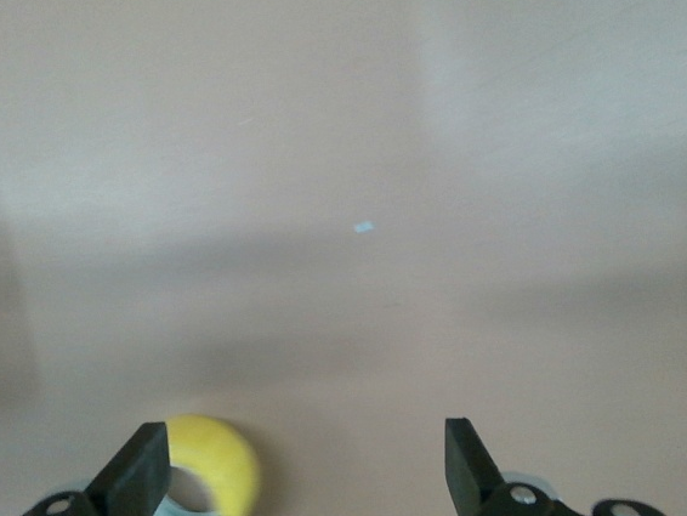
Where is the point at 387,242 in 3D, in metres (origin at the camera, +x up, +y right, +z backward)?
(0.012, 0.033, -0.355)

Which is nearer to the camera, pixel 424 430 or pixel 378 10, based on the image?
pixel 378 10

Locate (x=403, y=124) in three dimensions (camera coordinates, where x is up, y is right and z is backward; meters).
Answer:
(0.097, 0.044, -0.342)

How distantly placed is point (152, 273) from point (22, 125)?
16.4cm

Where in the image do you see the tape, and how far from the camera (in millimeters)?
(219,478), 355 millimeters

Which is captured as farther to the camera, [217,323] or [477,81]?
[217,323]

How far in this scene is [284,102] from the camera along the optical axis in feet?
1.152

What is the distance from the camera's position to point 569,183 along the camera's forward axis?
33.1cm

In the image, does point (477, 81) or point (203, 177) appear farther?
point (203, 177)

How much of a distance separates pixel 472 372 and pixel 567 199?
0.473 ft

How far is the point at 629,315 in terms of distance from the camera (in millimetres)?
337

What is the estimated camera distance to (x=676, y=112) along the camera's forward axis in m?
0.316

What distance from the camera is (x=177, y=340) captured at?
389mm

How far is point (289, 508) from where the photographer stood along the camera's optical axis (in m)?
0.395

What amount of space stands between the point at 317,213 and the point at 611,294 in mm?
222

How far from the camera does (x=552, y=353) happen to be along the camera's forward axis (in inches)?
13.72

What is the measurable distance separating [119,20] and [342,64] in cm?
18.0

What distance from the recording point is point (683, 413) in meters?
0.341
